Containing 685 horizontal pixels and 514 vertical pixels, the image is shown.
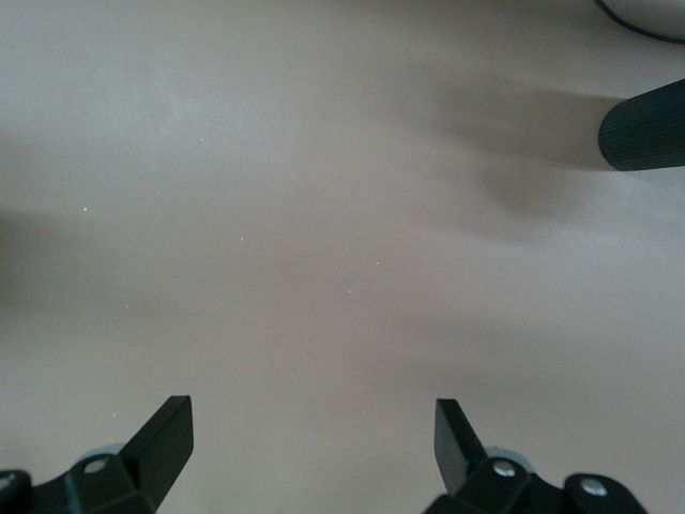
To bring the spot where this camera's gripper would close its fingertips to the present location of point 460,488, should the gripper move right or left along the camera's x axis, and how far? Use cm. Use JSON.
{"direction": "right", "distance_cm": 3.9}

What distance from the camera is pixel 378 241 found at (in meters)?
0.581

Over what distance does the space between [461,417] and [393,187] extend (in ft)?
1.523

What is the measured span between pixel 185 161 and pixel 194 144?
2.6 cm

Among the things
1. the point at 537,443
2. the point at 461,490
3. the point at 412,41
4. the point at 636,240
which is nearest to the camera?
the point at 461,490

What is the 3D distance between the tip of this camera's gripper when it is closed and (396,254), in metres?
0.433

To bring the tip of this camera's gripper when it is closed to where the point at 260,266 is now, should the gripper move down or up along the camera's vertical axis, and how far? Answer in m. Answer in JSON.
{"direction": "up", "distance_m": 0.049}

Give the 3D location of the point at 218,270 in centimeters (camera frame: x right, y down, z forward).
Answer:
(-17.9, 1.7, 58.6)

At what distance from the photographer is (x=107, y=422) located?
0.619m

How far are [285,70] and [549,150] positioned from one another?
1.227 ft

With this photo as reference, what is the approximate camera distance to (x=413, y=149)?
0.563 metres

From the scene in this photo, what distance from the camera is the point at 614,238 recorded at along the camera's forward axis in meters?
0.582

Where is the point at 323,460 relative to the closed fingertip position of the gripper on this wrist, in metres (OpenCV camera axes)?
(-0.022, 0.250, 0.467)

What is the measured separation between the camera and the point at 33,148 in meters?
0.559

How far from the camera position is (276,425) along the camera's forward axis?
62.2 centimetres

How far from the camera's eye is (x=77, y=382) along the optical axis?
2.000 ft

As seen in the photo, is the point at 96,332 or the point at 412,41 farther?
the point at 96,332

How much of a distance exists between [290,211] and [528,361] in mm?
409

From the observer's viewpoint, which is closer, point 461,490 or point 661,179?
point 461,490

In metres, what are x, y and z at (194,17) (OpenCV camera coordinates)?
(-0.197, -0.315, 0.536)

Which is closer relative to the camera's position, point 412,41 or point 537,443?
point 412,41

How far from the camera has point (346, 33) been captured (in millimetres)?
540

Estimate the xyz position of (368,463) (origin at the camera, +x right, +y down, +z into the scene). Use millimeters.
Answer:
(36, 313, 632)

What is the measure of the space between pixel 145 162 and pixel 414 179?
37.0 centimetres

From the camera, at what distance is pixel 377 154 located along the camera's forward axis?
564 millimetres

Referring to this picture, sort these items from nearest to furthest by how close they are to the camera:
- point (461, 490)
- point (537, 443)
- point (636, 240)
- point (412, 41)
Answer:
point (461, 490), point (412, 41), point (636, 240), point (537, 443)

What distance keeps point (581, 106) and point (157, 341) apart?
2.225 ft
